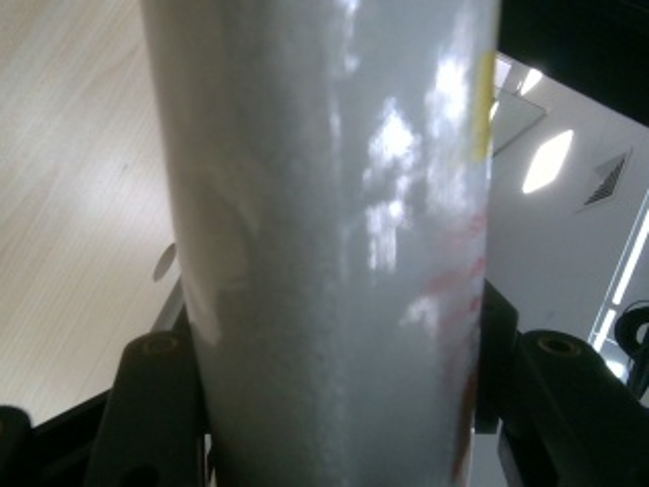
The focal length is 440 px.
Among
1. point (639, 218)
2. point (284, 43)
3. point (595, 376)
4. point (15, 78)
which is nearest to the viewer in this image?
point (284, 43)

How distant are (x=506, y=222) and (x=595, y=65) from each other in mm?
2159

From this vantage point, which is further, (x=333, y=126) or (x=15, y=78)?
(x=15, y=78)

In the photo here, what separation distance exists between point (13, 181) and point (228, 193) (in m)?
0.214

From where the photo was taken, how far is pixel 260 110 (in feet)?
0.159

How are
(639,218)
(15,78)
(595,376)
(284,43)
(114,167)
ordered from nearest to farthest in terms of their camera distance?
(284,43)
(595,376)
(15,78)
(114,167)
(639,218)

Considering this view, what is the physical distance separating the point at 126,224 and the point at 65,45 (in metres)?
0.174

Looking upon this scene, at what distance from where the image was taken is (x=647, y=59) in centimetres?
120.8

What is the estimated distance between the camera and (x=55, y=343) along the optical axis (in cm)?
32.6

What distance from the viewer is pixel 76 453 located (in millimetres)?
65

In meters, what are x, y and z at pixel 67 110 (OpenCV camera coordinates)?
(-0.137, -0.071, 0.224)

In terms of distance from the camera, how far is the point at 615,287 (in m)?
2.477

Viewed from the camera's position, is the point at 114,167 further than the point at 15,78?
Yes

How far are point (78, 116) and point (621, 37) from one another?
1.406m

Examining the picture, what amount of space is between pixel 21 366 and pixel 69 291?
60 mm

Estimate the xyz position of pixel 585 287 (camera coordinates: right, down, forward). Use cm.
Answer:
(146.9, 24.7, 260.2)

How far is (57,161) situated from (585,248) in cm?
298.6

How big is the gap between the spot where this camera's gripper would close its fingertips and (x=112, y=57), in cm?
20.7

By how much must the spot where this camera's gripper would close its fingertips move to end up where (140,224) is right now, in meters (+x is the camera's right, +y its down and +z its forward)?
(-0.161, -0.023, 0.263)

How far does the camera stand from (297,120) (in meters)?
0.049

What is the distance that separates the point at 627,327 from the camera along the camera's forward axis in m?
1.492

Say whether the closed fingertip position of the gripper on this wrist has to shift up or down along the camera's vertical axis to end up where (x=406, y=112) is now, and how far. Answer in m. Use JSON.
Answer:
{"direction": "up", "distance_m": 0.022}

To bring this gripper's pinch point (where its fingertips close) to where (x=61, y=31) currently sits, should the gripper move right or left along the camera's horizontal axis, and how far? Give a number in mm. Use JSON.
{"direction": "left", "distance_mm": 123}

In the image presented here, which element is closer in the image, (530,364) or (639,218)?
(530,364)

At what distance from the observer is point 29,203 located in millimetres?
229

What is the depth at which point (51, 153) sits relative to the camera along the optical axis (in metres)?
0.227

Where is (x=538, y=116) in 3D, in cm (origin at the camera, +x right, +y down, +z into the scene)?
(164.9, -98.4, 353.5)
